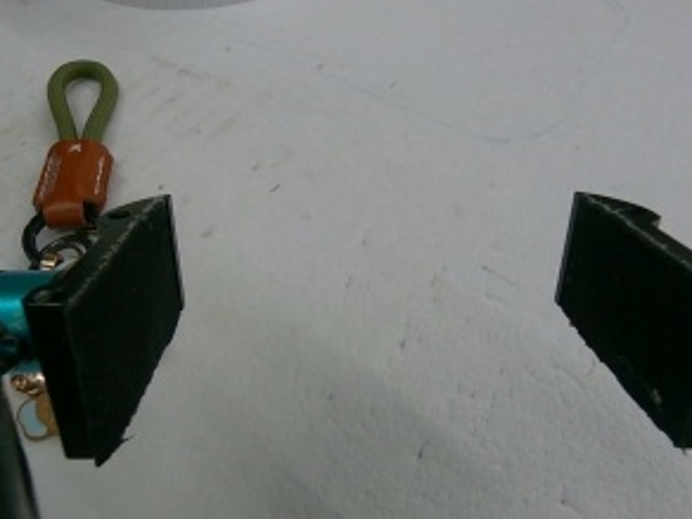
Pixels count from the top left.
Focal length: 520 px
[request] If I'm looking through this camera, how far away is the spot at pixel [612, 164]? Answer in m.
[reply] 0.217m
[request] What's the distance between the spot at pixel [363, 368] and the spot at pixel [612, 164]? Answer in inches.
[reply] 5.6in
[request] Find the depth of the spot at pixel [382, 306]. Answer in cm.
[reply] 16.8cm
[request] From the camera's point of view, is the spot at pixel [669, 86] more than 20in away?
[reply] no
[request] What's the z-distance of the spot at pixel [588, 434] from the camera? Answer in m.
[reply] 0.145m
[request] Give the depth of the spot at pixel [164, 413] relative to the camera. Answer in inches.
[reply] 5.6in
